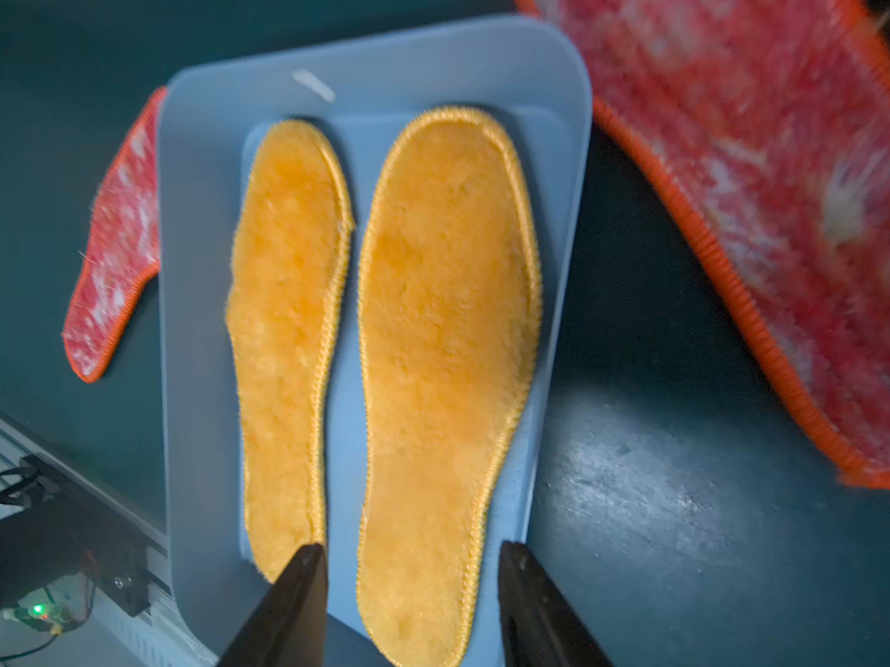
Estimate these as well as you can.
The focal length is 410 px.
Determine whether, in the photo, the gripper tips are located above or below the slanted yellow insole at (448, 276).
below

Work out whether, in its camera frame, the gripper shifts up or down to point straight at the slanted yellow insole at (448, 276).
up

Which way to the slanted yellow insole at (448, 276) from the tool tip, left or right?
right

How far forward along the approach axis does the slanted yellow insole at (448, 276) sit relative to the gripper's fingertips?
9.0cm

